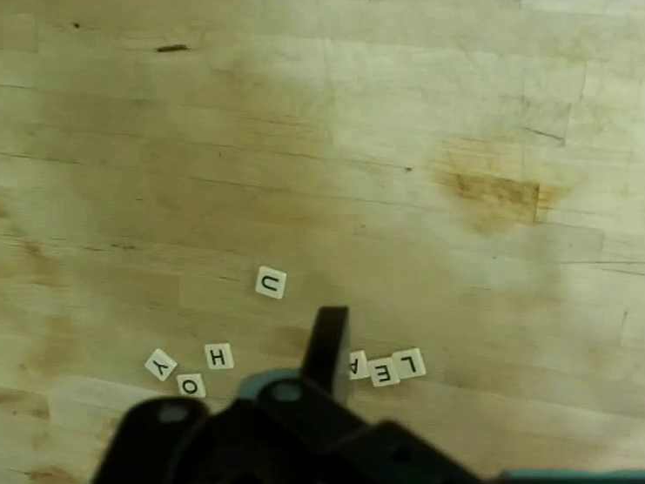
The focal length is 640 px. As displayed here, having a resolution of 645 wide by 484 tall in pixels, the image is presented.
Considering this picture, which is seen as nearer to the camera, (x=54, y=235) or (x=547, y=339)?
(x=547, y=339)

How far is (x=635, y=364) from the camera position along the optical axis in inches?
14.38

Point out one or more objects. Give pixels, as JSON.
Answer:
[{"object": "tile", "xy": [358, 365]}]

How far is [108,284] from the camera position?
0.478m

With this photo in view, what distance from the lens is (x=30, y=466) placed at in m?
0.550

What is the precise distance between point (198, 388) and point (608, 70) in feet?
1.130

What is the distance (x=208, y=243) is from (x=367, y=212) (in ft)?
0.375

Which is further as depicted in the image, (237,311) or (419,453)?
(237,311)

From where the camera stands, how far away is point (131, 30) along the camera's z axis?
0.421 m

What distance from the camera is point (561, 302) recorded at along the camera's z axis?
1.219 ft

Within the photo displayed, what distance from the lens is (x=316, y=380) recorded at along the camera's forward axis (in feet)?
0.410

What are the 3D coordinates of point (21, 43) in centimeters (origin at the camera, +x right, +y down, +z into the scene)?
(-19.5, -13.0, 45.1)

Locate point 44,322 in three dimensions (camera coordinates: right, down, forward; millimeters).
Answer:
(-206, 61, 506)

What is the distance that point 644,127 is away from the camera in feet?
1.089

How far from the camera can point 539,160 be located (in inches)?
14.00

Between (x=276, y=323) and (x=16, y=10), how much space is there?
0.262 metres

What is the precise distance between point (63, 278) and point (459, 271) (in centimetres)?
28.9

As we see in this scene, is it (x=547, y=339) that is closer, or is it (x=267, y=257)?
(x=547, y=339)
